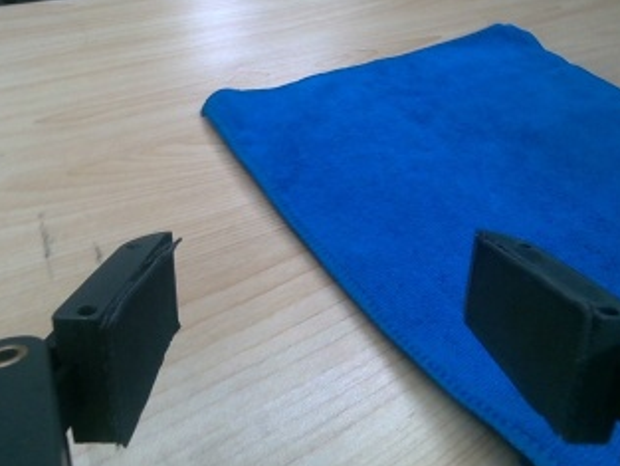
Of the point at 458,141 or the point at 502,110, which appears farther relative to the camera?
the point at 502,110

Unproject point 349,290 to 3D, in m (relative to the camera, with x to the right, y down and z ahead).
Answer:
(0.017, 0.025, 0.190)

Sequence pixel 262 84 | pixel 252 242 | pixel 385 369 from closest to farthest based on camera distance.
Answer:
pixel 385 369 → pixel 252 242 → pixel 262 84

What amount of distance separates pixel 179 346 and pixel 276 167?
111 mm

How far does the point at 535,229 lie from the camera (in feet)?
0.758

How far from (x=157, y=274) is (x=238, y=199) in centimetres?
14.2

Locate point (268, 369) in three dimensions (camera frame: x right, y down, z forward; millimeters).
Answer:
(-16, 52, 163)

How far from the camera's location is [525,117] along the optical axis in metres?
0.303

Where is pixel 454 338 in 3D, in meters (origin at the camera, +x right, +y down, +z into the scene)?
(0.059, 0.043, 0.182)

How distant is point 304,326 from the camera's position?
7.00 inches

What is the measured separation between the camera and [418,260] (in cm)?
20.7

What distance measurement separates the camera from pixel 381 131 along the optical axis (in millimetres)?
272

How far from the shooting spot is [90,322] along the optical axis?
0.201 ft

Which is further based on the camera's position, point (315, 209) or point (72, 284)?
point (315, 209)

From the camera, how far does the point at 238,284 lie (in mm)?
187

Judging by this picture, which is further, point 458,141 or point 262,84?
point 262,84

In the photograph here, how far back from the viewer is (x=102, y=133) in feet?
0.799

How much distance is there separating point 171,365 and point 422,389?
96 millimetres

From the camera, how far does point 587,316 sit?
0.070 m

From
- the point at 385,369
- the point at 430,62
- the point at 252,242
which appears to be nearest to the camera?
the point at 385,369

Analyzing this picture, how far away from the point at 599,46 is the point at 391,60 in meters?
0.212

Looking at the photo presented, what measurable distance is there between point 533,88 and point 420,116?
10.7 centimetres

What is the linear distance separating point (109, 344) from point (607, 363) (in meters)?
0.077
